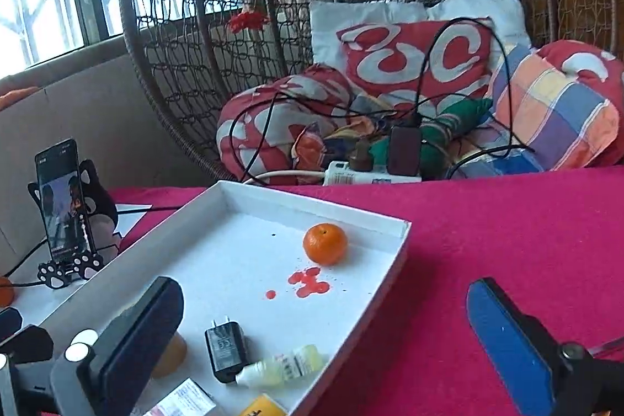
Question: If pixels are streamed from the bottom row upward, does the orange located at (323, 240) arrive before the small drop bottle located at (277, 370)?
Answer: no

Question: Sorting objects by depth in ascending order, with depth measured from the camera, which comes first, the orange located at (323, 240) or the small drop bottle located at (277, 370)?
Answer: the small drop bottle

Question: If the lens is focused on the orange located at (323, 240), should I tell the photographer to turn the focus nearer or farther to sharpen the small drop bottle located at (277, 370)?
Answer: nearer

